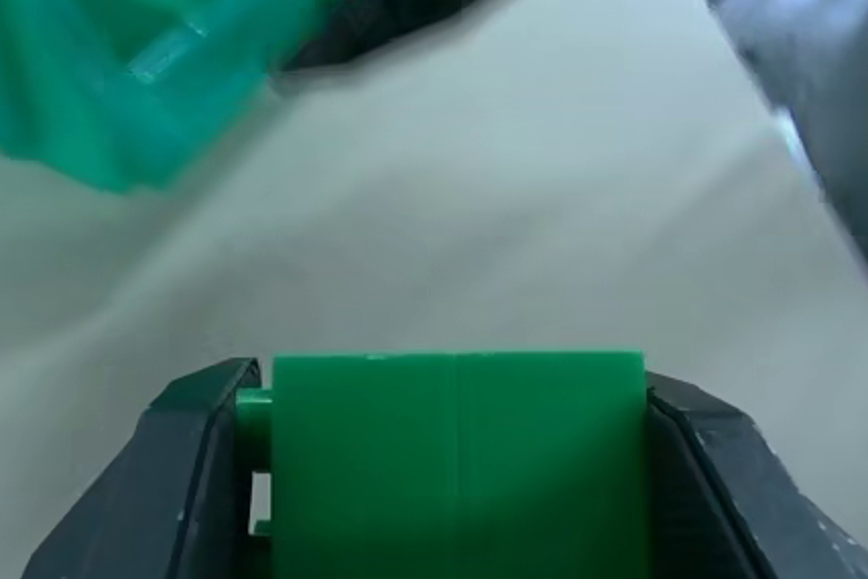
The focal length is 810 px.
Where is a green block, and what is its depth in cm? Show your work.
Position in the image: (460, 504)
Edge pixels: (273, 516), (647, 511)
Span in the image = √((647 − 273)² + (516 − 511)²) = 374 px
Physical span ≈ 3.9 cm
Depth = focal length × physical span ÷ span in the image = 810 × 3.9 ÷ 374 = 8.4 cm
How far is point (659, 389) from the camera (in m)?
0.087
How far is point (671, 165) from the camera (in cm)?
33.7
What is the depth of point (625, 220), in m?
0.312
